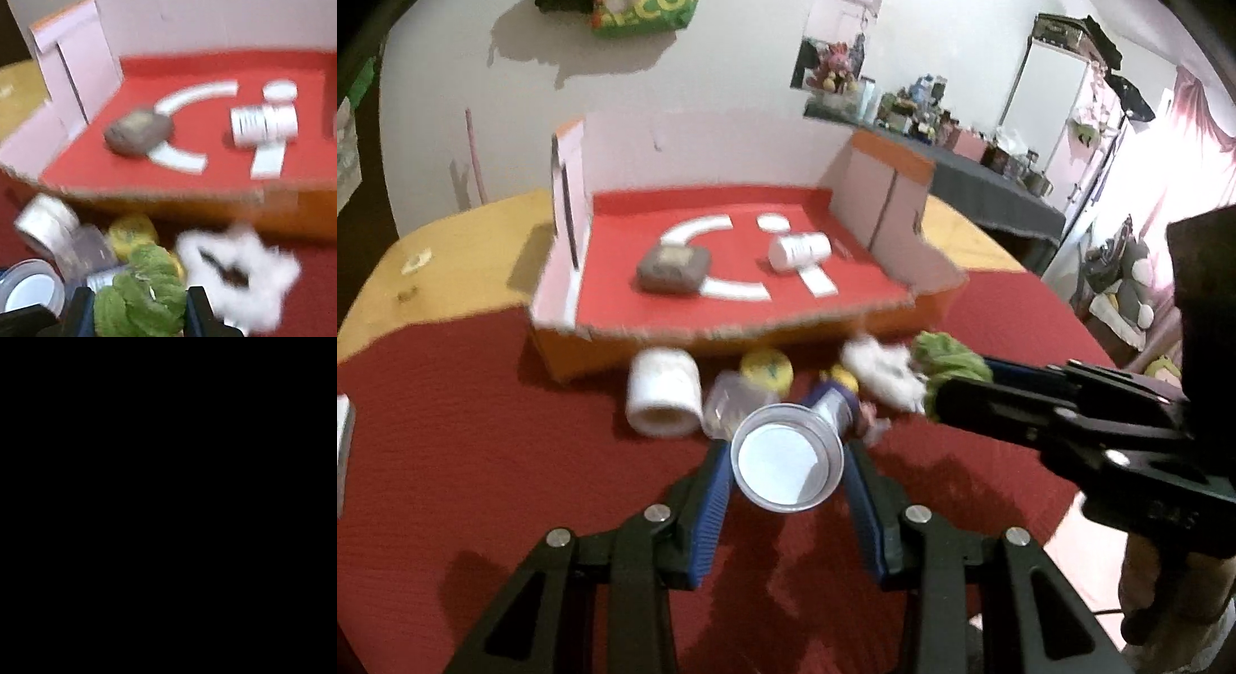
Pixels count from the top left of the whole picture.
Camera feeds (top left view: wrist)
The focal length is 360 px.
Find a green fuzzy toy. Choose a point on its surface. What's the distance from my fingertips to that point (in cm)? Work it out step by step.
Where the fingertips would meet: pixel (140, 306), depth ≈ 12.9 cm
Green fuzzy toy: pixel (140, 315), depth ≈ 10.8 cm
Ahead = object depth - fingertip depth = 10.8 - 12.9 = -2.1 cm
Right of the fingertips ≈ 0.0 cm
Down from the fingertips ≈ -0.3 cm
Distance = √(ahead² + right² + down²) = √((-2.1)² + 0.0² + (-0.3)²) = 2.1 cm
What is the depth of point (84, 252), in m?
0.214
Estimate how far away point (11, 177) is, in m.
0.247
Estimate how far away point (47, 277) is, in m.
0.173
